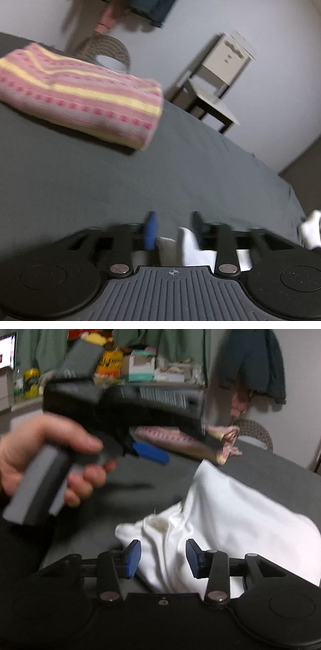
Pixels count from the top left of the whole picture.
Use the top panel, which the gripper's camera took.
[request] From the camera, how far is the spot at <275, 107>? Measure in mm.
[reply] Approx. 1702 millimetres.
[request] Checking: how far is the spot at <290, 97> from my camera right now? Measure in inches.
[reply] Approx. 63.3 inches.
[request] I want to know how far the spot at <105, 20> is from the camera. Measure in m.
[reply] Approx. 0.872 metres.
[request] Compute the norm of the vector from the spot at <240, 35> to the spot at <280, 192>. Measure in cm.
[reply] Approx. 137.5 centimetres.
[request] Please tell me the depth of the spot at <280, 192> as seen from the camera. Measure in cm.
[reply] Approx. 58.9 centimetres.
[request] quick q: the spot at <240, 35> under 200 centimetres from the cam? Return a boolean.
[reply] True
